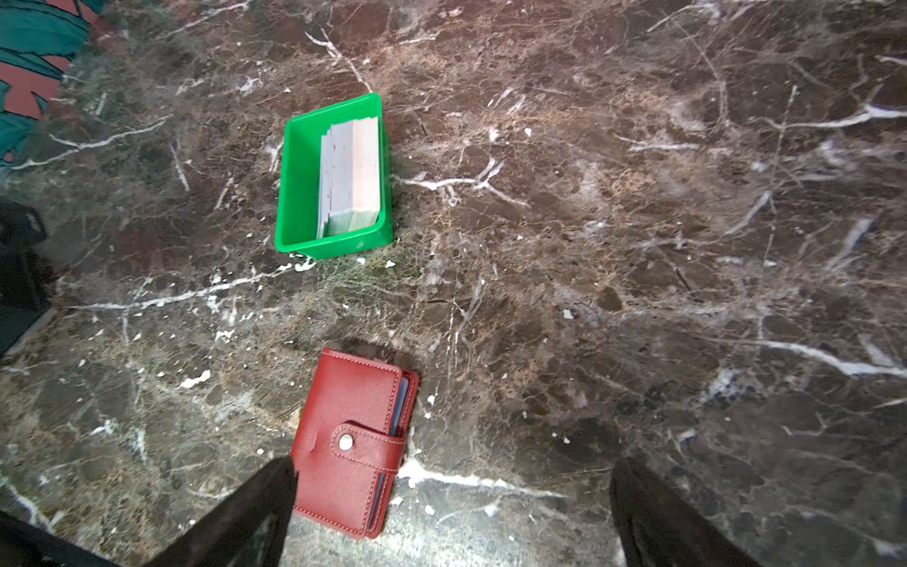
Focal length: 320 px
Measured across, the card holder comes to 8.0 cm.
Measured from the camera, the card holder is 22.3 cm away.
